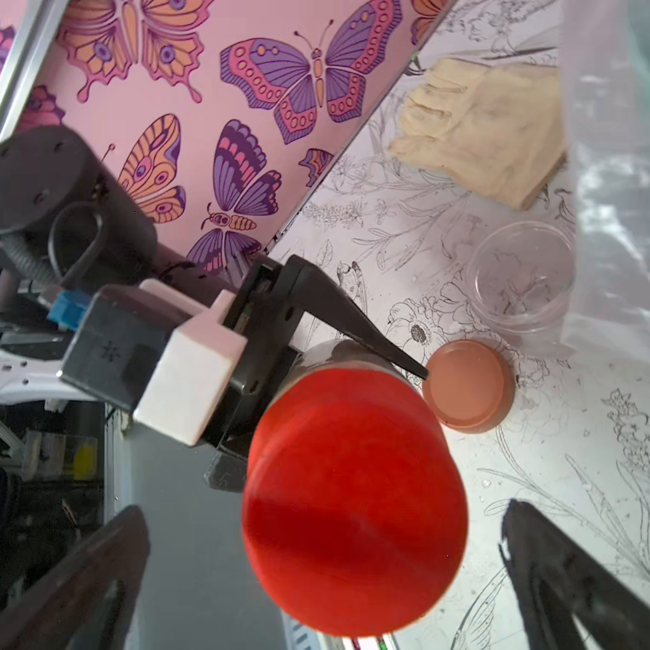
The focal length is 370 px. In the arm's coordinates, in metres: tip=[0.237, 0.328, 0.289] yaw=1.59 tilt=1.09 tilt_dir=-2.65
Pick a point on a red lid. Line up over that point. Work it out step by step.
Red lid: pixel (353, 505)
Spot straight below the gripper: (326, 527)
Error right in the picture ≈ 0.008 m
Error up in the picture ≈ 0.005 m
Picture right, in the arm's axes = (cos(yaw), sin(yaw)) = (cos(1.59), sin(1.59)) = (-0.019, 1.000)
Picture up, in the arm's axes = (-sin(yaw), cos(yaw)) = (-1.000, -0.019)
Move = error right · picture right + error up · picture up = 0.008 · (-0.019, 1.000) + 0.005 · (-1.000, -0.019) = (-0.005, 0.008) m
Target = tip + move = (0.237, 0.328) + (-0.005, 0.008) = (0.232, 0.336) m
Distance to move = √((-0.005)² + 0.008²) = 0.009 m
Lined up before the move (within 0.02 m)? 0.009 < 0.02, so yes
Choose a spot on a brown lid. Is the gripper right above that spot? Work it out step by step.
Brown lid: pixel (468, 387)
Spot straight below the gripper: (326, 527)
Error right in the picture ≈ -0.047 m (as if seen from straight overhead; perspective puts the point's pixel right of the landing spot)
Error up in the picture ≈ 0.101 m
Picture right, in the arm's axes = (cos(yaw), sin(yaw)) = (cos(1.59), sin(1.59)) = (-0.019, 1.000)
Picture up, in the arm's axes = (-sin(yaw), cos(yaw)) = (-1.000, -0.019)
Move = error right · picture right + error up · picture up = -0.047 · (-0.019, 1.000) + 0.101 · (-1.000, -0.019) = (-0.100, -0.049) m
Target = tip + move = (0.237, 0.328) + (-0.100, -0.049) = (0.137, 0.279) m
Distance to move = √((-0.100)² + (-0.049)²) = 0.111 m
Lined up (within 0.02 m)? 0.111 ≥ 0.02, so no
